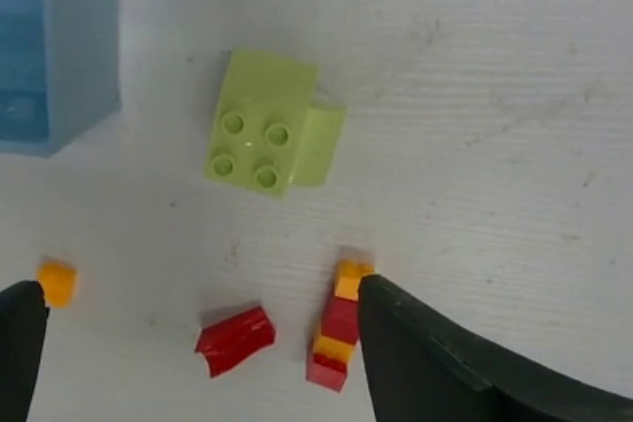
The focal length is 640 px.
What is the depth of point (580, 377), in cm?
28.0
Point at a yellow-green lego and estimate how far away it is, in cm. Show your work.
Pixel: (275, 139)
Edge pixels: (259, 190), (294, 59)
Size in the image = √((294 − 259)² + (190 − 59)²) = 136 px
True size ≈ 5.0 cm
Depth = focal length × true size / size in the image = 640 × 5.0 / 136 = 23.5 cm
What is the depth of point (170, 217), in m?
0.284
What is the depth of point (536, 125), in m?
0.247
